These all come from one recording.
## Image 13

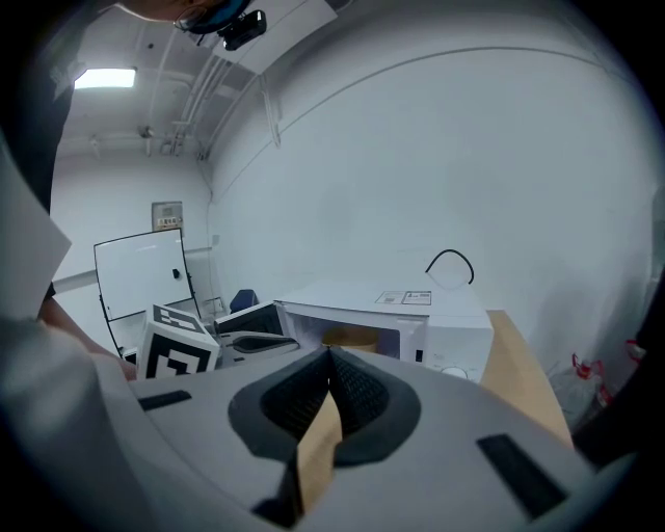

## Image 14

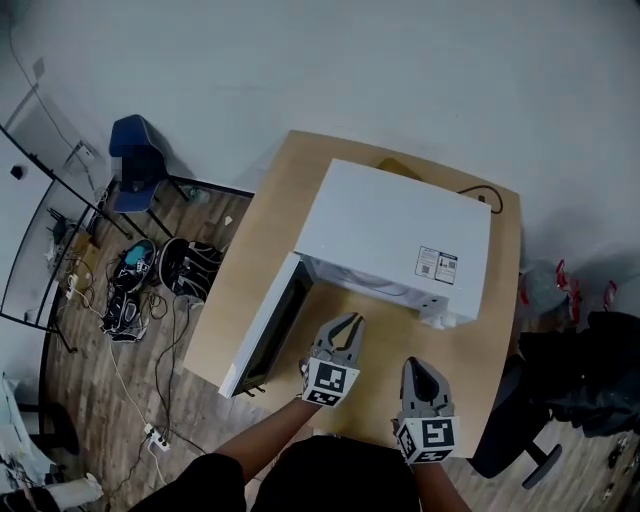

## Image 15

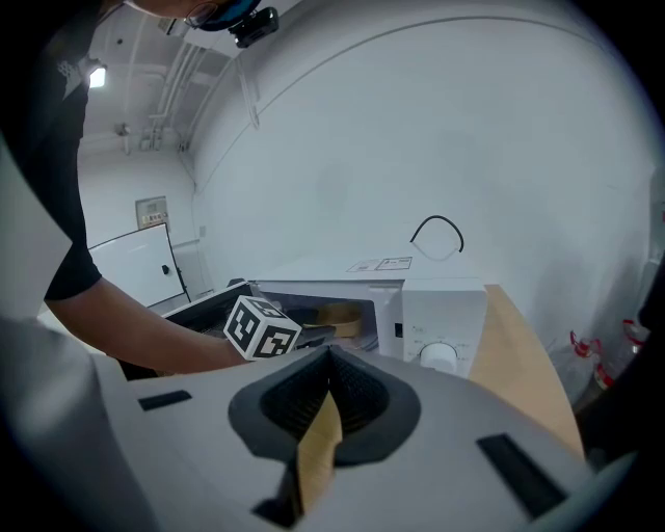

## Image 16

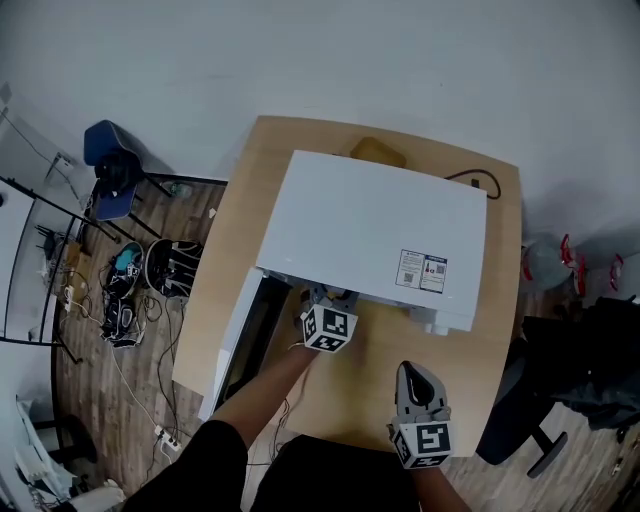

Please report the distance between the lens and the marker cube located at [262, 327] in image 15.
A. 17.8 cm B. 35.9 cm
A
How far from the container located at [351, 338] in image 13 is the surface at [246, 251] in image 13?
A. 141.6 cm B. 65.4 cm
A
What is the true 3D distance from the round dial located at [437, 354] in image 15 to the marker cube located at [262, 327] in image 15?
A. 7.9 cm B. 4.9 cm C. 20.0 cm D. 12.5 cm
C
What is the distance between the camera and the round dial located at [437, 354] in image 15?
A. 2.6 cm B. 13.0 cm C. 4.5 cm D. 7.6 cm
B
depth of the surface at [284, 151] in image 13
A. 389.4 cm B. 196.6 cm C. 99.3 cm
C
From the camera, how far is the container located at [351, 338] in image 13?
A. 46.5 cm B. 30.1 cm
A
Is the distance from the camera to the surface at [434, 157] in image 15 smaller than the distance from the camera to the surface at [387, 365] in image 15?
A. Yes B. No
B
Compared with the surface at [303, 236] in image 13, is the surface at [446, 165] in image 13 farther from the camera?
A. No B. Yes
A
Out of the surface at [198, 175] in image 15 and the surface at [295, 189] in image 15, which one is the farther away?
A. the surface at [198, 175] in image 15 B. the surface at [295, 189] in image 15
A
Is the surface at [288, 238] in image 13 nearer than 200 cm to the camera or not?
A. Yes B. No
A
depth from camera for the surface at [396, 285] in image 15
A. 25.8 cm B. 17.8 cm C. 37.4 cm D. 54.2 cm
B
